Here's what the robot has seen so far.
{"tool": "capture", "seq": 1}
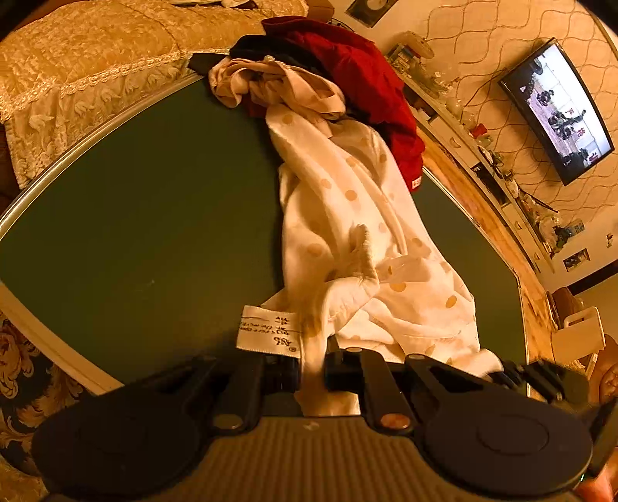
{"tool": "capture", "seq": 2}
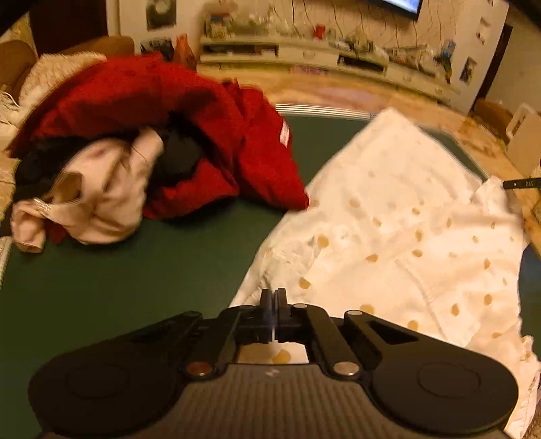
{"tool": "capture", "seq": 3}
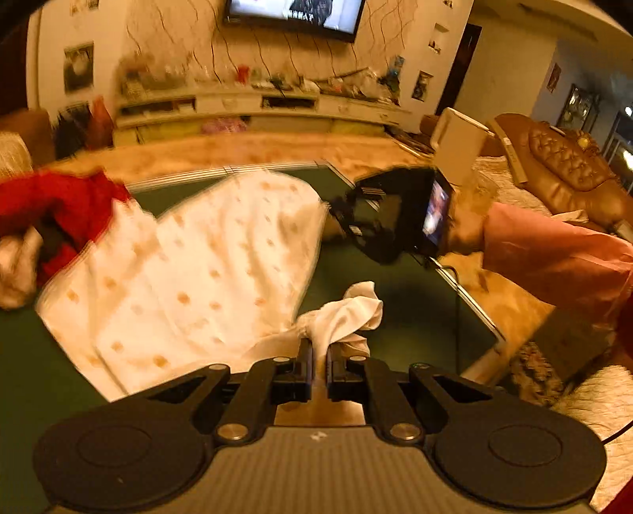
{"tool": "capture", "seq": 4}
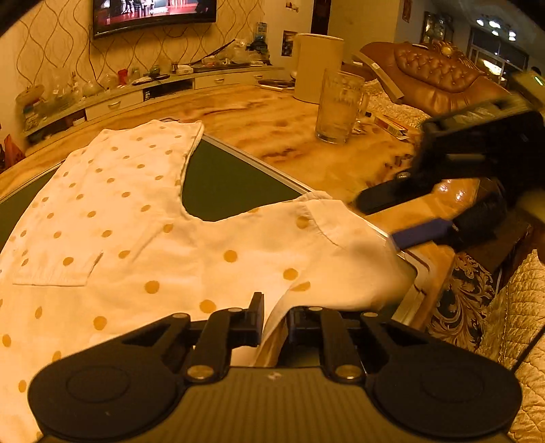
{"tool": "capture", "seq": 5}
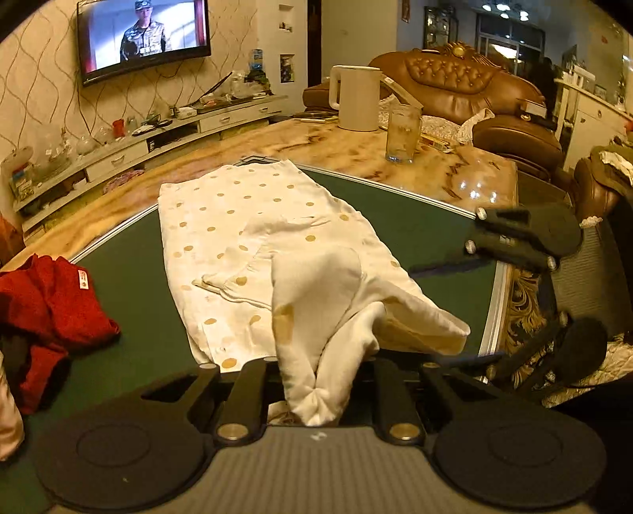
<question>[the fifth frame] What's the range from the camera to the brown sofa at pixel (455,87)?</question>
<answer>5.7 feet or so.</answer>
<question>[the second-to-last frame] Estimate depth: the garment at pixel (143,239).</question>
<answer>Looks like 0.7 feet.</answer>
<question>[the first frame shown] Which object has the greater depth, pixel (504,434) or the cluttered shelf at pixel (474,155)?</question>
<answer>the cluttered shelf at pixel (474,155)</answer>
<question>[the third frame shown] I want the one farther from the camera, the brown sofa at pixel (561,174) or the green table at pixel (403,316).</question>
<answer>That's the brown sofa.</answer>
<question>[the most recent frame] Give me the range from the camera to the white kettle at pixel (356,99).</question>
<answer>The white kettle at pixel (356,99) sits about 2.9 feet away.</answer>
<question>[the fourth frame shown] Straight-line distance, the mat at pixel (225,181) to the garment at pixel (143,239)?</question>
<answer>Roughly 0.4 feet.</answer>
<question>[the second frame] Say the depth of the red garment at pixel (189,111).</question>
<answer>It's about 0.7 feet away.</answer>
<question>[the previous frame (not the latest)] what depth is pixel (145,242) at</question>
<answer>0.7 feet, roughly.</answer>
